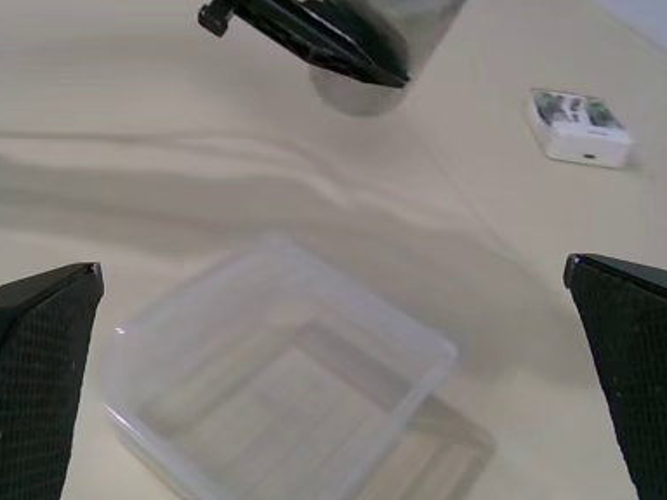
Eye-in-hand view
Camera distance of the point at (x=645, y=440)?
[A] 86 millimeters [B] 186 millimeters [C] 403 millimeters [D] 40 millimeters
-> A
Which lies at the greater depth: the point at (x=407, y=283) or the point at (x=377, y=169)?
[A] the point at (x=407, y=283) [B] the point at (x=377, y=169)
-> B
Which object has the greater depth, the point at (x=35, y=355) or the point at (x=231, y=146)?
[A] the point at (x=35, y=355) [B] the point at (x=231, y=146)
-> B
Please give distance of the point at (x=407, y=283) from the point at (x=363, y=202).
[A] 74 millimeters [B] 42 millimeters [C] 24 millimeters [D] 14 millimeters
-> A
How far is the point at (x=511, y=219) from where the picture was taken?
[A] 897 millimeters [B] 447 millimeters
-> B
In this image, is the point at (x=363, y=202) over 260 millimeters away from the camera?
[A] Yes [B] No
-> A
